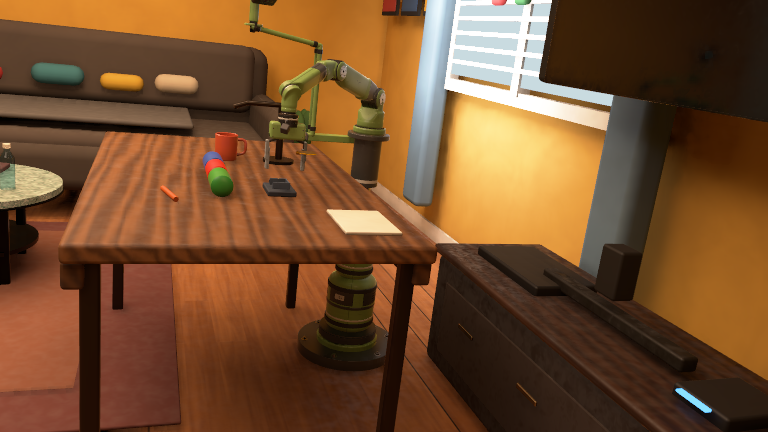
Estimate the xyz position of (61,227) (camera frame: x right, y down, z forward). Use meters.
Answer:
(-1.911, 0.068, 3.897)

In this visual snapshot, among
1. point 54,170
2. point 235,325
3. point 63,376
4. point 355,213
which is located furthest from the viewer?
point 54,170

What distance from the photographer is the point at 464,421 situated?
2401 millimetres

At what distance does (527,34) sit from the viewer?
10.815 ft

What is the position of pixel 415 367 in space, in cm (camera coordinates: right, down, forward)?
(13.2, 63.6, 275.9)

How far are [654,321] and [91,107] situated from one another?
3.848 m

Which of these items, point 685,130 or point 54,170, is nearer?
point 685,130

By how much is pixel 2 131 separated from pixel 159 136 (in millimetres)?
1702

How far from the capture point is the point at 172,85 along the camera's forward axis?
190.91 inches

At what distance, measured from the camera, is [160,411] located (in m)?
2.210

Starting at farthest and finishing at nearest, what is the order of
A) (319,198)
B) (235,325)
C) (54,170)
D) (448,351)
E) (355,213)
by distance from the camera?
(54,170) > (235,325) > (448,351) > (319,198) > (355,213)

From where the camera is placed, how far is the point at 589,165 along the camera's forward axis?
3002 mm

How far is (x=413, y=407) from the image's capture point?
2453 millimetres

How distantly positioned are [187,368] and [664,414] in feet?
5.657

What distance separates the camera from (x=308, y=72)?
2.121m

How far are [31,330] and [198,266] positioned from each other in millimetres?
1053

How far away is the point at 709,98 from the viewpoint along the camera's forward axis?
1.695m

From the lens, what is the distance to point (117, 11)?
4.982 metres

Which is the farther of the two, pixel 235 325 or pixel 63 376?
pixel 235 325

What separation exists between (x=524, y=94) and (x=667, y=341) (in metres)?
1.787

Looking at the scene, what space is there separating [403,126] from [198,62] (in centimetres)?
163.5

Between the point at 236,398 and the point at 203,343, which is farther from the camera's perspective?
the point at 203,343

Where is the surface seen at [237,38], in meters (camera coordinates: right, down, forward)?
(-1.182, -1.433, 5.308)
